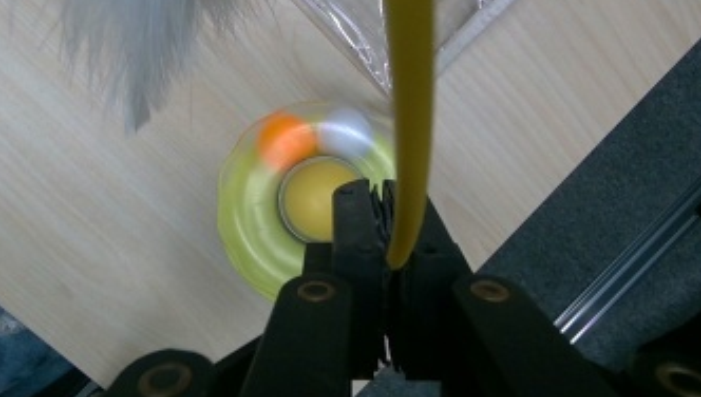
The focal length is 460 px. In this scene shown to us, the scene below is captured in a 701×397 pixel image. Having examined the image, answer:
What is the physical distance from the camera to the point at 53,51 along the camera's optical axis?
268 millimetres

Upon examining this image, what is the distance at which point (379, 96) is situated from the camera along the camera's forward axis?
312 mm

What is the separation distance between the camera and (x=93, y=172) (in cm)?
28.1

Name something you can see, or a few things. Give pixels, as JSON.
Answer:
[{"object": "thin yellow rod", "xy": [408, 72]}, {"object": "grey feather", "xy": [142, 9]}]

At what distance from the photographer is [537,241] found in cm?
108.2

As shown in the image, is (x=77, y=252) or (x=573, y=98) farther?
(x=573, y=98)

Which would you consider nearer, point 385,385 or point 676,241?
point 385,385

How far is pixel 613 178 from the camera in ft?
3.616

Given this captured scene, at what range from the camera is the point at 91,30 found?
272 millimetres

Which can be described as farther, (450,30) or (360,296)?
(450,30)

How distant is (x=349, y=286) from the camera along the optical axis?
0.076 metres

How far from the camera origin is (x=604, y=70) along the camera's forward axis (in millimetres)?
346

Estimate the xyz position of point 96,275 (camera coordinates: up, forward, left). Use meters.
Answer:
(-0.049, 0.289, 0.163)

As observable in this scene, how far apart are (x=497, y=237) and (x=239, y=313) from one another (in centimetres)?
19.3

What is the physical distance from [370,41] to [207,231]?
0.166 meters

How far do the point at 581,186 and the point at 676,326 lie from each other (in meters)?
0.455

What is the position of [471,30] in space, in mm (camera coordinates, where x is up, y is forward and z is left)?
(115, 313, -83)

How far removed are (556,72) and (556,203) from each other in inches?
32.17
